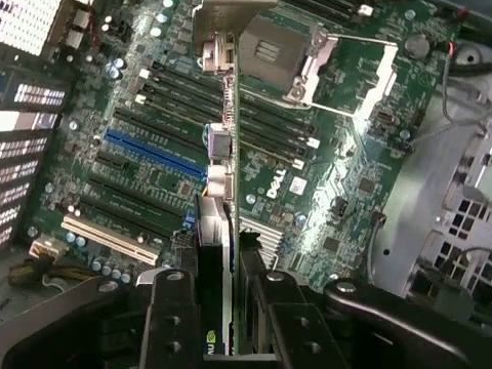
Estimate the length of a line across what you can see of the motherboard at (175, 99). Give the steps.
Actual span ~ 30.2 cm
Endpoints: (56, 55), (395, 181)
Span in pixels = sqrt((395 - 56)**2 + (181 - 55)**2) = 362 px
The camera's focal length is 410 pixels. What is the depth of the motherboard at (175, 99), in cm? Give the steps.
Distance from the camera = focal length * actual span / span in pixels = 410 * 30.2 / 362 = 34.2 cm
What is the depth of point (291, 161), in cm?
32.1
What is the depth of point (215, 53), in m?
0.151
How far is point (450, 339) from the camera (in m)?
0.080
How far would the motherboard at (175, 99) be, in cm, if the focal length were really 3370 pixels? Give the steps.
Distance from the camera = focal length * actual span / span in pixels = 3370 * 30.2 / 362 = 281.1 cm
